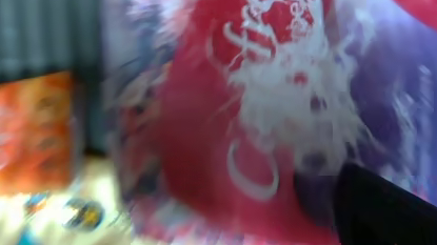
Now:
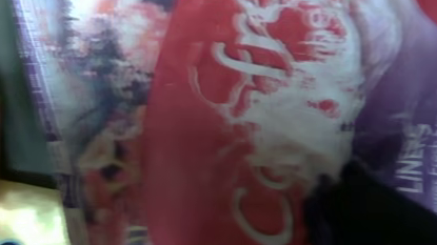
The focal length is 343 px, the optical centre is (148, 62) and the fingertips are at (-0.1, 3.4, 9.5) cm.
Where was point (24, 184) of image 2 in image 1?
[101, 157]
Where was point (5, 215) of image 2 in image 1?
[89, 181]
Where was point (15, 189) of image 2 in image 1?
[96, 161]
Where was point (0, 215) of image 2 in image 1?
[86, 180]
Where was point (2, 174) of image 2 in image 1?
[88, 148]
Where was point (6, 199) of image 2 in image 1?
[90, 168]
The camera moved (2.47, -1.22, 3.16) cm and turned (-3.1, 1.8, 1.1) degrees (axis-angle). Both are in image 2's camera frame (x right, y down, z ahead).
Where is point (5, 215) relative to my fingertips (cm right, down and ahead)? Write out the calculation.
Same point in image 1: (89, 181)
Lens distortion: small
Corrected for the turn = (89, 181) rotated by (3.1, -1.8, -1.1) degrees = (81, 162)
Disparity in x = 81 - 5 = 76 px
Pixels from centre = 81 - 148 = -67 px
Depth = (focal length * move right - pixels from centre * move ahead) / disparity = (343 * 2.47 - (-67) * 3.16) / 76 = (847.21 - (-211.72)) / 76 = 1058.93 / 76 = 13.9 cm
Right of the camera = (x - centre x) * depth / focal length = (5 - 148) * 13.9 / 343 = -5.8 cm
Down from the camera = (y - centre y) * depth / focal length = (215 - 62) * 13.9 / 343 = 6.2 cm
Offset = (right, down, depth) - fingertips = (-5.8, 6.2, 13.9) - (-0.1, 3.4, 9.5) = (-5.7, 2.8, 4.4) cm
Between the fingers? no
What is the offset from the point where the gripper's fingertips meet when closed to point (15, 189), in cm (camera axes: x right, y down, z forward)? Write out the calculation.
Same point in image 1: (96, 161)
Lens distortion: small
Corrected for the turn = (96, 161) rotated by (3.1, -1.8, -1.1) degrees = (87, 143)
Disparity in x = 87 - 15 = 72 px
Pixels from centre = 87 - 148 = -61 px
Depth = (focal length * move right - pixels from centre * move ahead) / disparity = (343 * 2.47 - (-61) * 3.16) / 72 = (847.21 - (-192.76)) / 72 = 1039.97 / 72 = 14.4 cm
Right of the camera = (x - centre x) * depth / focal length = (15 - 148) * 14.4 / 343 = -5.6 cm
Down from the camera = (y - centre y) * depth / focal length = (189 - 62) * 14.4 / 343 = 5.3 cm
Offset = (right, down, depth) - fingertips = (-5.6, 5.3, 14.4) - (-0.1, 3.4, 9.5) = (-5.5, 1.9, 4.9) cm
Between the fingers? no
